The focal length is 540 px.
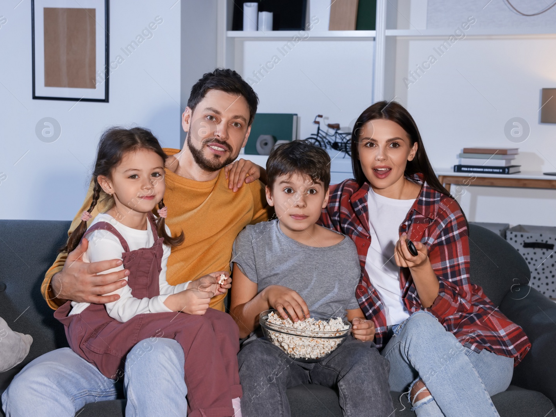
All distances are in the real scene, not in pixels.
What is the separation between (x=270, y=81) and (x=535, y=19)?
5.19ft

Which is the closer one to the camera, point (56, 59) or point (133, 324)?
point (133, 324)

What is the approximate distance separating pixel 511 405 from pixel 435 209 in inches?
22.7

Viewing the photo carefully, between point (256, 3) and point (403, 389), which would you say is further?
point (256, 3)

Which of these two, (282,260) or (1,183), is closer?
(282,260)

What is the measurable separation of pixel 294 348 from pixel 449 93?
2.40 metres

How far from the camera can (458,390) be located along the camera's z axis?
132 centimetres

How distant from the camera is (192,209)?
1679 mm

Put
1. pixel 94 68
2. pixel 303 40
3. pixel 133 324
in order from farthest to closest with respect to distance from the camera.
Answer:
pixel 303 40, pixel 94 68, pixel 133 324

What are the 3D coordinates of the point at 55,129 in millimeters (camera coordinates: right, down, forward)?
(-1178, -416, 2890)

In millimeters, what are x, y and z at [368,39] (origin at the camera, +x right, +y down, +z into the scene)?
(539, -1010, 3239)

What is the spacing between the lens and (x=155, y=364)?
124 cm

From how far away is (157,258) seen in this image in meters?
1.46

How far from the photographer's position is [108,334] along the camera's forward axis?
1.34 meters

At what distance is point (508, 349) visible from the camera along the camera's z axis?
1488 mm

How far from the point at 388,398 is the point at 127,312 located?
0.68m

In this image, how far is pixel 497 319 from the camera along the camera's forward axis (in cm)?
154

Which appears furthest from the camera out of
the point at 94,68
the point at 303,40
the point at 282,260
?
the point at 303,40

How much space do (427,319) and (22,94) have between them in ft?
8.04

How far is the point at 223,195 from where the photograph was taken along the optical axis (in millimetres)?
1713

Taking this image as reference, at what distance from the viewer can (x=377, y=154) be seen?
1641 millimetres

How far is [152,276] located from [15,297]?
557 millimetres

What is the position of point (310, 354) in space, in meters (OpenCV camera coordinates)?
(0.08, 0.37, 1.37)
